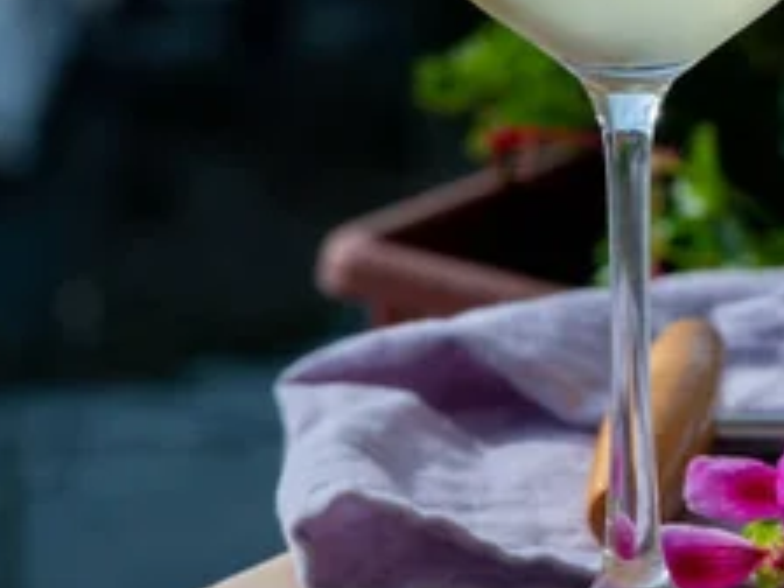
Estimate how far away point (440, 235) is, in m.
1.42
